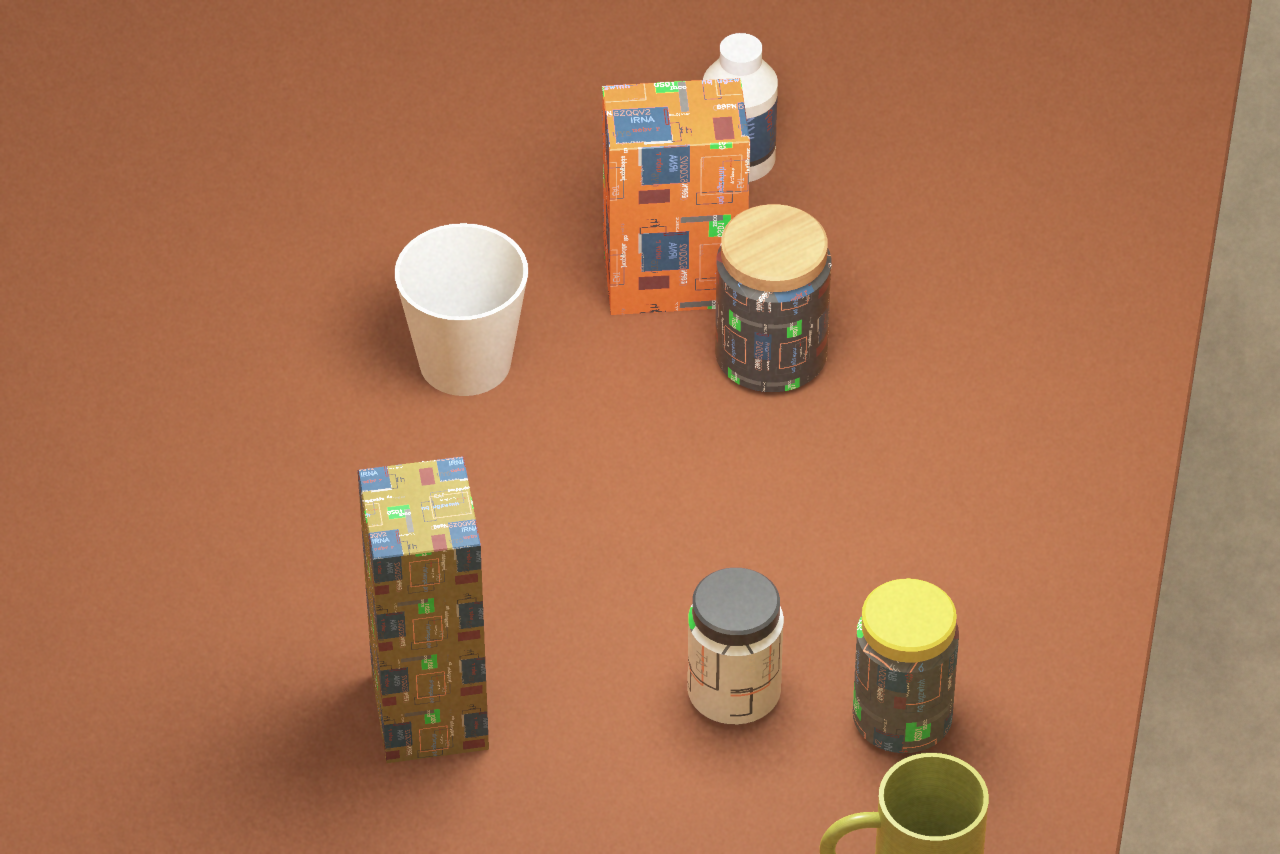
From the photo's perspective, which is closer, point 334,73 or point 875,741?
point 875,741

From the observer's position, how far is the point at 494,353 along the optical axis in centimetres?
317.9

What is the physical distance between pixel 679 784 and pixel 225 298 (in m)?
0.534

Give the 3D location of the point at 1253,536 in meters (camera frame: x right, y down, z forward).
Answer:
(0.576, 0.103, 4.363)

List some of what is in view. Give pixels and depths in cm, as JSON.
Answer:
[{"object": "jar", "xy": [905, 666], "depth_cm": 293.3}]

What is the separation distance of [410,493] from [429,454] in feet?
0.971

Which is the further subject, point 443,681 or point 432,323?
point 432,323

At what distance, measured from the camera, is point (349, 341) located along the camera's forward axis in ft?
10.643

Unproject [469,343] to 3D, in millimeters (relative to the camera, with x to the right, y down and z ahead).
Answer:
(-116, -57, 3157)

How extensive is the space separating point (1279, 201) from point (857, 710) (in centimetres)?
178.2

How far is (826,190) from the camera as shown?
3.342 metres

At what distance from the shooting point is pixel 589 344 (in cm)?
324.2

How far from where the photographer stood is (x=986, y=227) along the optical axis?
3317mm

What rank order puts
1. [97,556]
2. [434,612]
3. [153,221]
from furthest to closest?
1. [153,221]
2. [97,556]
3. [434,612]

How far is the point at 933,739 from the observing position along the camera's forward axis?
299.4 centimetres

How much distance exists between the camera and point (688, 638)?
9.802 feet

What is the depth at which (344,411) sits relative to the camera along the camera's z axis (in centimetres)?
320.0

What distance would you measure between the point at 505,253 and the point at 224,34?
1.248 feet
